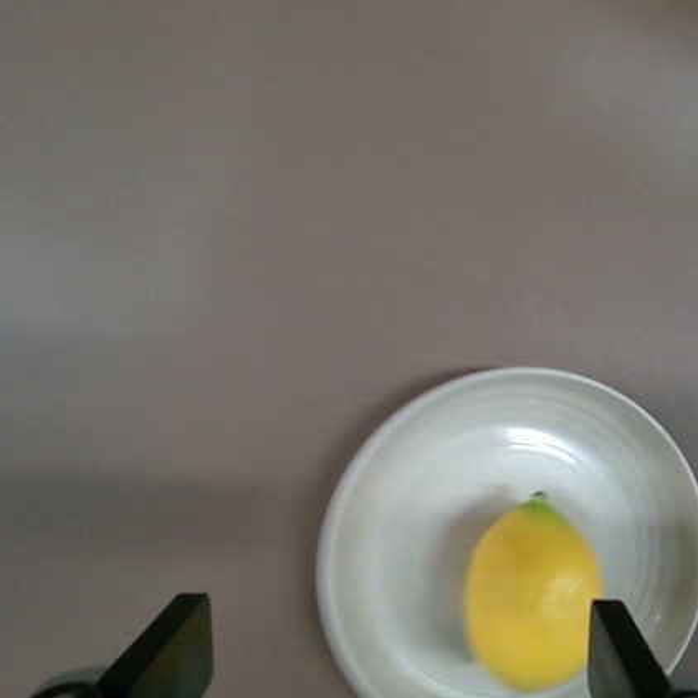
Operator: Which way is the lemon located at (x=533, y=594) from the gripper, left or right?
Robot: Pretty sure it's right.
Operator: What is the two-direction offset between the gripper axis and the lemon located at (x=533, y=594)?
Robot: Go 50 mm right and 38 mm down.
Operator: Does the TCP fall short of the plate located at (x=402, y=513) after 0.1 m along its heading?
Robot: yes
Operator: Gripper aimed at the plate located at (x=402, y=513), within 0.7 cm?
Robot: no
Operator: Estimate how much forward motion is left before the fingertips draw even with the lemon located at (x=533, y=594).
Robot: Something like 111 mm.
